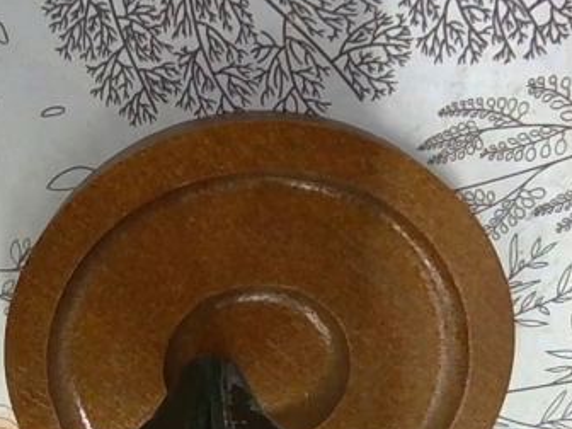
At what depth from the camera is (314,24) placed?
0.133 metres

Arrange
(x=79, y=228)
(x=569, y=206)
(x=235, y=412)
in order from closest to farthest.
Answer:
(x=235, y=412) → (x=79, y=228) → (x=569, y=206)

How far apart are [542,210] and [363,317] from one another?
4.5cm

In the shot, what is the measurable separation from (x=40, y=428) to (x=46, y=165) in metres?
0.059

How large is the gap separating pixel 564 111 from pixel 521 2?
0.024m

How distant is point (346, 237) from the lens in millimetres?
137

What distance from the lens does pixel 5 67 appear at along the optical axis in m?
0.127

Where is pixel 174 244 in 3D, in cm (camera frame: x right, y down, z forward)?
(-2.3, 0.6, 13.6)

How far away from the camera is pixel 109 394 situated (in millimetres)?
144

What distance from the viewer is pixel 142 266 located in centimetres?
13.6

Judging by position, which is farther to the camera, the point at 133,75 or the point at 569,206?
the point at 569,206

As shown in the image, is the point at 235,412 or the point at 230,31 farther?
the point at 230,31

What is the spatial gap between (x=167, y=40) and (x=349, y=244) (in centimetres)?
5.4

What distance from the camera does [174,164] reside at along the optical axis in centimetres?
12.8

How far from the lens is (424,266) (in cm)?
14.0

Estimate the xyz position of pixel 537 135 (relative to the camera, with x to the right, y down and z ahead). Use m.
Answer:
(0.051, -0.016, 0.146)

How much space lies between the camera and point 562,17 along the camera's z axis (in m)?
0.139

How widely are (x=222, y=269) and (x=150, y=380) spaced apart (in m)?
0.031

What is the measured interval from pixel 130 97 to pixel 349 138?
0.142ft

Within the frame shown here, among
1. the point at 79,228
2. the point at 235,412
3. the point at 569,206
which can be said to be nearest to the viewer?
the point at 235,412

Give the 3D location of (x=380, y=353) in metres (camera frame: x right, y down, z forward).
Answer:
(0.020, 0.030, 0.145)

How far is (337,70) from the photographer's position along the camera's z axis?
0.447 feet

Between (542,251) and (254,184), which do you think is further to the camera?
(542,251)
